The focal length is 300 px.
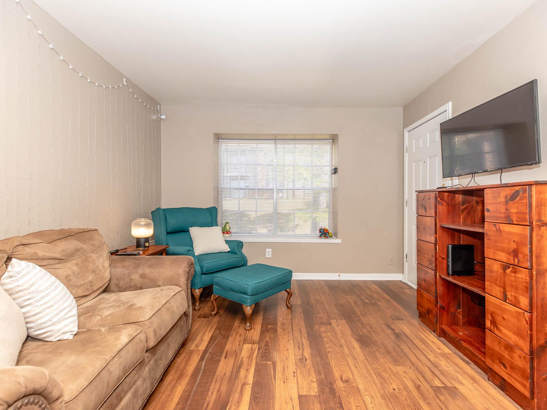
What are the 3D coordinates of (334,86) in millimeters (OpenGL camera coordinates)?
(701, 1356, -3381)

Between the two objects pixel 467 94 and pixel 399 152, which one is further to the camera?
pixel 399 152

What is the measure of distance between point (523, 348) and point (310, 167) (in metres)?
3.34

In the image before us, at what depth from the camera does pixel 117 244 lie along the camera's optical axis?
2.99 metres

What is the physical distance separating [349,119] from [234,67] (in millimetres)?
1905

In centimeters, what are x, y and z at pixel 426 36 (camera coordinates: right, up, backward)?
(122, 134, -233)

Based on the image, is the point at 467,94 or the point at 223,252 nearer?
the point at 467,94

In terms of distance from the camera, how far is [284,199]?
448 centimetres

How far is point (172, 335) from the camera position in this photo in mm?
1940

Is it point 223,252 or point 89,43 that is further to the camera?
point 223,252

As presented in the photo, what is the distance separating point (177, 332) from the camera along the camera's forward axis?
79.9 inches

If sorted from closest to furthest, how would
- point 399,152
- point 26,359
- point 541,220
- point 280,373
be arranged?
point 26,359 → point 541,220 → point 280,373 → point 399,152

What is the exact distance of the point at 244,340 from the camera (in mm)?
2338

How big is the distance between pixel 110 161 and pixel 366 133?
3196mm

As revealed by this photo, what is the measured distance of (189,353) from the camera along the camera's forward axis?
214 cm

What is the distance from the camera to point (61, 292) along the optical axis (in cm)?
147

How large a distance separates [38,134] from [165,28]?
1173mm

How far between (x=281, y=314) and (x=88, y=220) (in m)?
1.91

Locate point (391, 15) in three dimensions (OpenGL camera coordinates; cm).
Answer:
(83, 133, -207)

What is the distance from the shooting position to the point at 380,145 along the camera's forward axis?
414cm

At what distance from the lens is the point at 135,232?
289 cm

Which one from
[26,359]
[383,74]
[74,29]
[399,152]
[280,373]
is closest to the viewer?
[26,359]

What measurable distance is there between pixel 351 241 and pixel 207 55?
9.53 ft
